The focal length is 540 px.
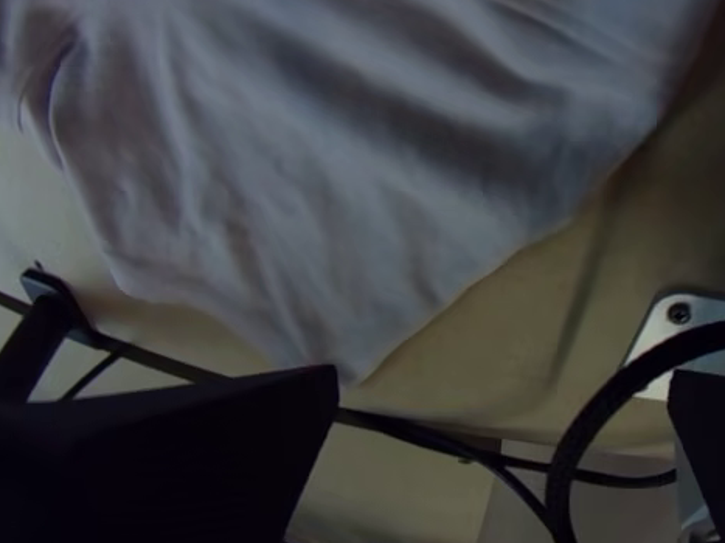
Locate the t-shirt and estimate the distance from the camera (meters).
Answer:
[353, 202], 0.150 meters

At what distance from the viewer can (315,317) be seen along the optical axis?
19.3 centimetres

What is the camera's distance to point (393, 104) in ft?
0.41

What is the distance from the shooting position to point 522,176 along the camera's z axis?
12.5cm

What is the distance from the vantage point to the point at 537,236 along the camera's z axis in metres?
0.14

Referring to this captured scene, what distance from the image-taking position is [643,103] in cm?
10.0

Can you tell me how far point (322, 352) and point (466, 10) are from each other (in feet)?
0.46

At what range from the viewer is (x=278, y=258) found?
0.584ft

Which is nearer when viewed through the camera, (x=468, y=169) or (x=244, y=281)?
(x=468, y=169)

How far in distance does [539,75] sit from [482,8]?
0.065ft

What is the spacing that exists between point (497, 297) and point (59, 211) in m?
0.19

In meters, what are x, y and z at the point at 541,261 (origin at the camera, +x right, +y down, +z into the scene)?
(0.051, -0.003, 0.147)

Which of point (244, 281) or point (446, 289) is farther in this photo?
point (244, 281)

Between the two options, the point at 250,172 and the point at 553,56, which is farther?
the point at 250,172

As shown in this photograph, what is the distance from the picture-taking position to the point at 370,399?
9.05 inches

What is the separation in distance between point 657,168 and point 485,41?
2.11 inches

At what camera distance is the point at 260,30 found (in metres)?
0.12

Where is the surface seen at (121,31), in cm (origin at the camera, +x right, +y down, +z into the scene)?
(-7.5, -6.7, 13.5)
